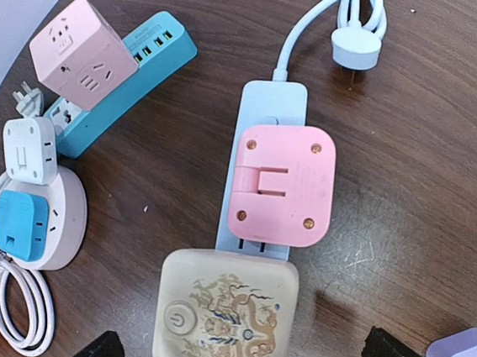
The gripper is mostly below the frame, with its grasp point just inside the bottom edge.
Question: From the wrist camera view, how far is the light blue power strip at x=271, y=110 from the fingertips?
Answer: ~14.2cm

Question: Give the distance from the end effector fingertips to the pink plug at x=285, y=186.
Answer: ~8.6cm

